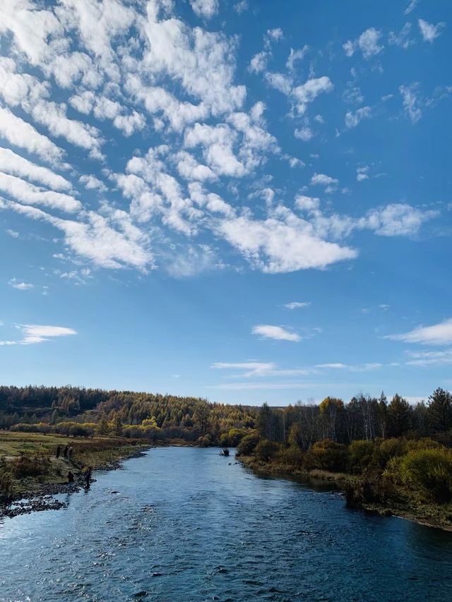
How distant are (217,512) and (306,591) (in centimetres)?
2067

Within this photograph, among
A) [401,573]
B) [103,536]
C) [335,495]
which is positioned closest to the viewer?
[401,573]

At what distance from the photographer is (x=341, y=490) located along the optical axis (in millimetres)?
54938

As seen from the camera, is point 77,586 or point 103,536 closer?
point 77,586

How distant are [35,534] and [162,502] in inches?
698

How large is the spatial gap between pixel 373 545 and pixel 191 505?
68.9ft

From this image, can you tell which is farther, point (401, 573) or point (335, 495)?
point (335, 495)

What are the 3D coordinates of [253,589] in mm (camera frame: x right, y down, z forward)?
(1546, 16428, 21828)

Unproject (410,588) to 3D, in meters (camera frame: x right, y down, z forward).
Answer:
(10.86, 16.95, 22.58)

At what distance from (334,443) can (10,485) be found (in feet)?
186

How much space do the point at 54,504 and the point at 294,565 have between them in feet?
88.5

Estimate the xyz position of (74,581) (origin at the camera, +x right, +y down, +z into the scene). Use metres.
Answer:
(-8.52, 15.81, 21.59)

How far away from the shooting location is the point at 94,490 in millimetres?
50281

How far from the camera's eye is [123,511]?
39344 mm

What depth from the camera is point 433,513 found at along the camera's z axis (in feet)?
129

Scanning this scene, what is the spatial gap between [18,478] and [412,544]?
4652 centimetres

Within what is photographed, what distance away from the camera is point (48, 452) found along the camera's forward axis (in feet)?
242

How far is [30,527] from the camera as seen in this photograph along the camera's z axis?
31.5 m

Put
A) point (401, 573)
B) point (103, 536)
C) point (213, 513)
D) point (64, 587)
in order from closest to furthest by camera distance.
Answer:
1. point (64, 587)
2. point (401, 573)
3. point (103, 536)
4. point (213, 513)

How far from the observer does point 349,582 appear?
76.4ft

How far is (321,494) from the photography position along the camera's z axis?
52.0 m

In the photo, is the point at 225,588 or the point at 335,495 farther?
the point at 335,495

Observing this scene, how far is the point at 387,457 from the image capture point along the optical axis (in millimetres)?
62156
